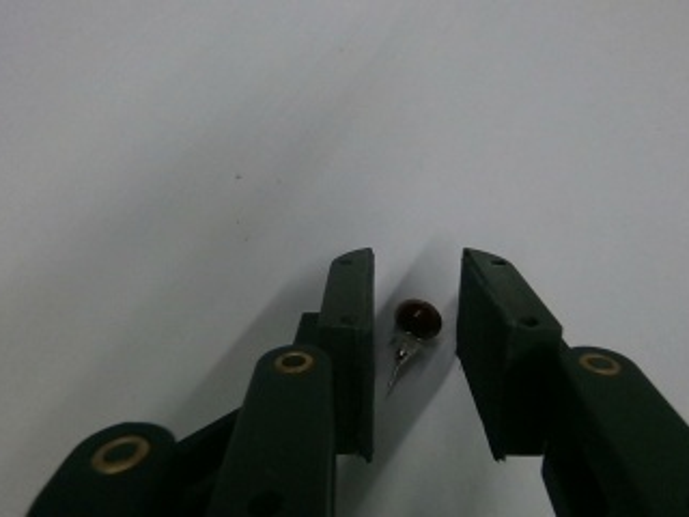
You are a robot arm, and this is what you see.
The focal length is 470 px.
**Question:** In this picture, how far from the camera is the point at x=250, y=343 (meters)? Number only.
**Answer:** 0.117

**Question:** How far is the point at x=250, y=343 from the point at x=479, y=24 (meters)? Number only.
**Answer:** 0.123

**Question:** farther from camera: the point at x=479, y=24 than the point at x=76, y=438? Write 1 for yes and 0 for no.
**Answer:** 1

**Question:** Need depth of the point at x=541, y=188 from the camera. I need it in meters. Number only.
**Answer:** 0.131

